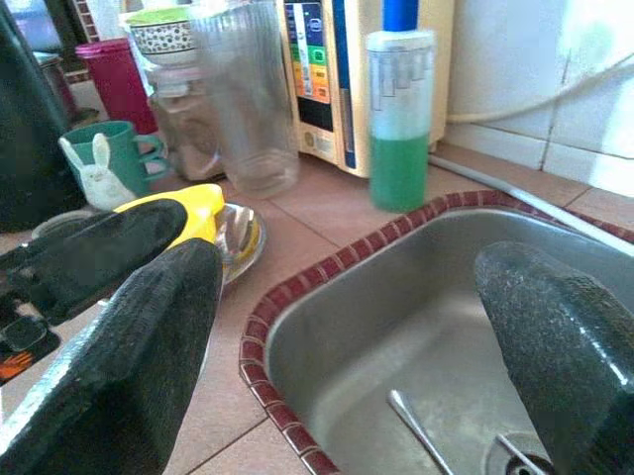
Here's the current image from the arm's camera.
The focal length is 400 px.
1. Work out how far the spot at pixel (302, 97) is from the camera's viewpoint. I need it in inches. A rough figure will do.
18 inches
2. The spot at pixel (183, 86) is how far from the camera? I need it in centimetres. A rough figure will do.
46 centimetres
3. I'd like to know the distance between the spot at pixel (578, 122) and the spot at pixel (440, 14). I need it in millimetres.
182 millimetres
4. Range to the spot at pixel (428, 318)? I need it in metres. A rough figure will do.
0.47 metres
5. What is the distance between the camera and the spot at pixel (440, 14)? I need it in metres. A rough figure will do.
0.42 metres
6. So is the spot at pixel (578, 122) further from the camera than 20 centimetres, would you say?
Yes
